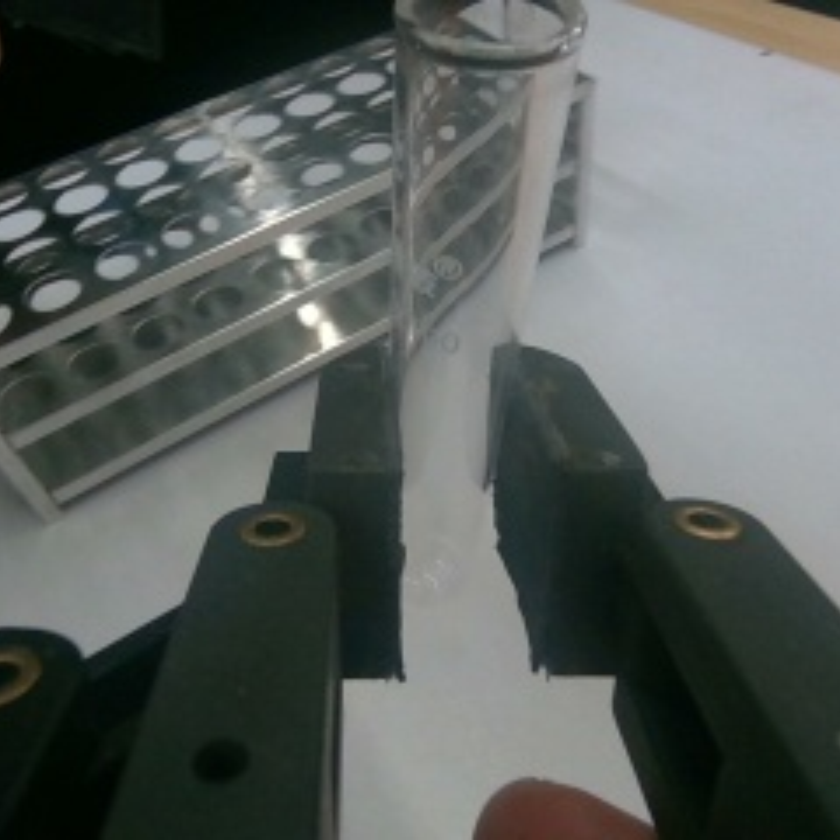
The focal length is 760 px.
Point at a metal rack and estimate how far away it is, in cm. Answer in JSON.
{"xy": [152, 278], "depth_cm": 23.1}
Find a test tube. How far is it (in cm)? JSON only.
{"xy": [498, 96], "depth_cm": 5.8}
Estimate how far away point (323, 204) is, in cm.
24.7
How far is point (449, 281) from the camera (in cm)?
7.0
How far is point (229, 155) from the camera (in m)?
0.274
